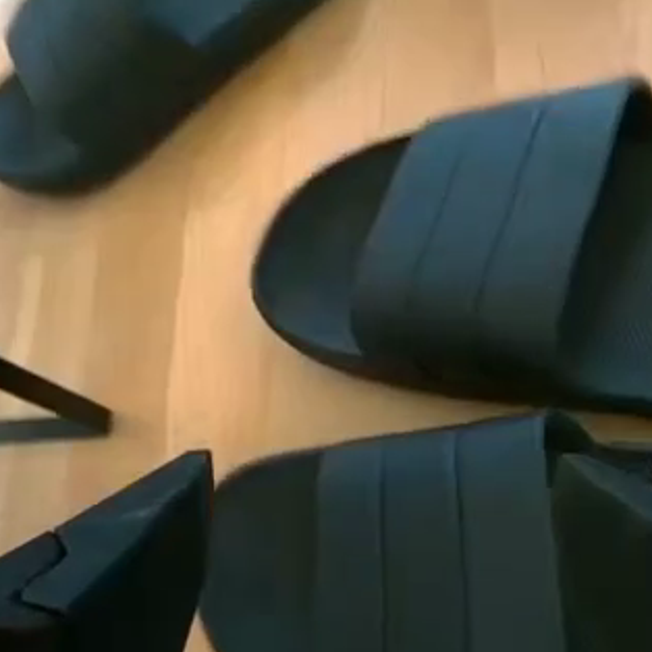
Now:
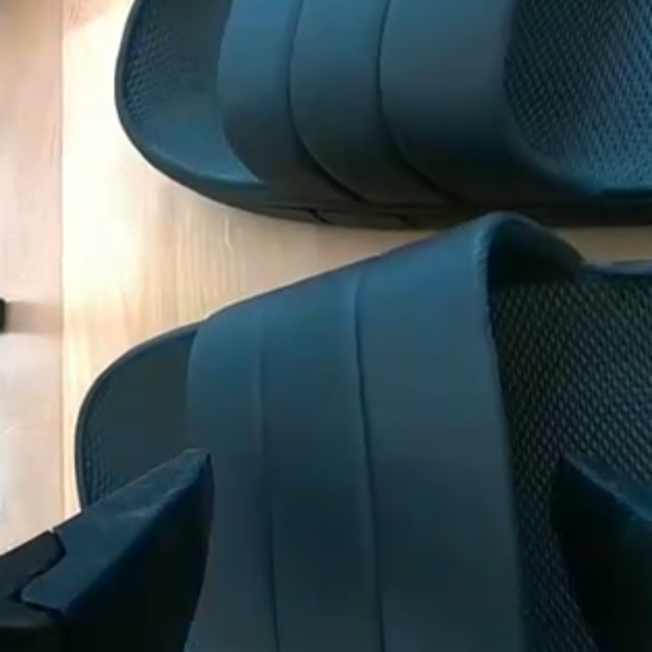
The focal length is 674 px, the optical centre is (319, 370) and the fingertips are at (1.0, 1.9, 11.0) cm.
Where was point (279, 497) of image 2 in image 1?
[393, 584]
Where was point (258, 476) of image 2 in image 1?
[378, 570]
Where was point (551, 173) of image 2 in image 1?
[571, 379]
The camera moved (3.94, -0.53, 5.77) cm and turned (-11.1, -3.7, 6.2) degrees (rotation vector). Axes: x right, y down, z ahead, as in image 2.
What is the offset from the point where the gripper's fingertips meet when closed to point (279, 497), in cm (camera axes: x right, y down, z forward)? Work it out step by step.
In image 1: (393, 584)
Lens distortion: small
Without the rotation = (393, 584) rotated by (11.1, 3.7, -6.2) degrees = (449, 437)
Parallax in x = 449 - 279 = 170 px
Pixels from centre = 449 - 319 = 130 px
Depth = (focal length * move right - pixels from centre * move ahead) / parallax = (674 * 3.94 - 130 * 5.77) / 170 = (2655.56 - 750.1) / 170 = 1905.46 / 170 = 11.2 cm
Right of the camera = (x - centre x) * depth / focal length = (279 - 319) * 11.2 / 674 = -0.7 cm
Down from the camera = (y - centre y) * depth / focal length = (497 - 370) * 11.2 / 674 = 2.1 cm
From the fingertips = (right, down, depth) - fingertips = (-0.7, 2.1, 11.2) - (1.0, 1.9, 11.0) = (-1.7, 0.2, 0.2) cm
Between the fingers? yes
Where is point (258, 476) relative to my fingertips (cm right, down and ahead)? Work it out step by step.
In image 1: (378, 570)
Lens distortion: small
Without the rotation = (378, 570) rotated by (11.1, 3.7, -6.2) degrees = (433, 426)
Parallax in x = 433 - 258 = 175 px
Pixels from centre = 433 - 319 = 114 px
Depth = (focal length * move right - pixels from centre * move ahead) / parallax = (674 * 3.94 - 114 * 5.77) / 175 = (2655.56 - 657.78) / 175 = 1997.78 / 175 = 11.4 cm
Right of the camera = (x - centre x) * depth / focal length = (258 - 319) * 11.4 / 674 = -1.0 cm
Down from the camera = (y - centre y) * depth / focal length = (476 - 370) * 11.4 / 674 = 1.8 cm
From the fingertips = (right, down, depth) - fingertips = (-1.0, 1.8, 11.4) - (1.0, 1.9, 11.0) = (-2.0, -0.1, 0.4) cm
Between the fingers? maybe
